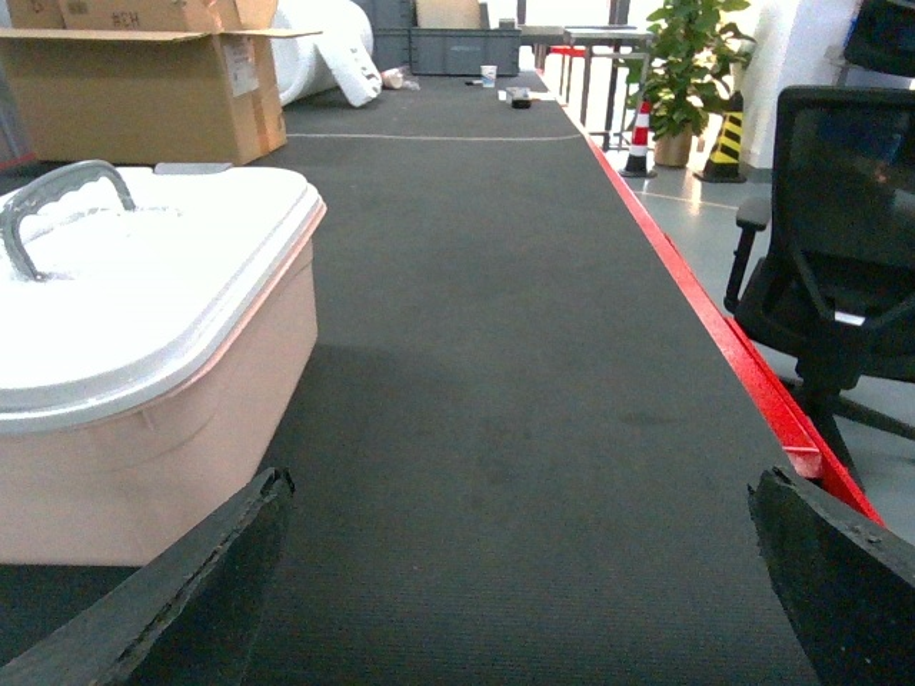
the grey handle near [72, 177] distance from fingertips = 38 cm
